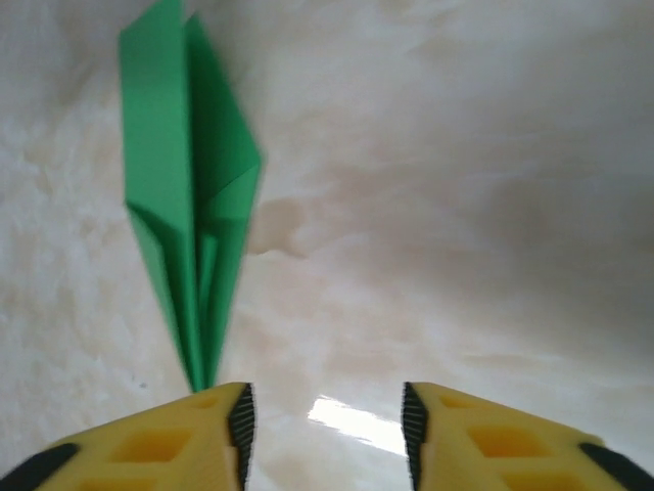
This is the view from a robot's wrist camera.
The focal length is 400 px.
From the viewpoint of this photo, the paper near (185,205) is 176 millimeters away.
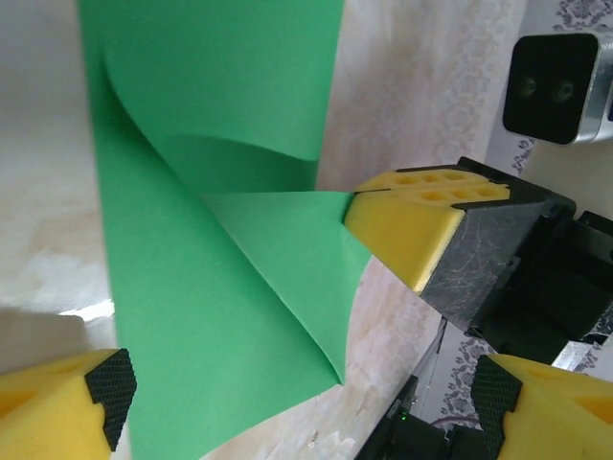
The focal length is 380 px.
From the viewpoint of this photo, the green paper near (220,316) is 135 millimeters away.
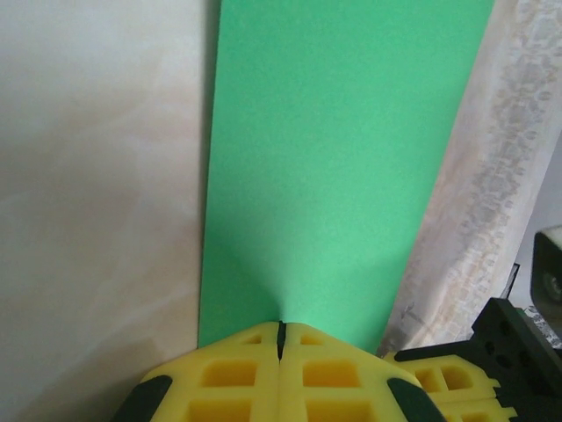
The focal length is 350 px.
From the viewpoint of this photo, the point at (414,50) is 82 millimeters away.
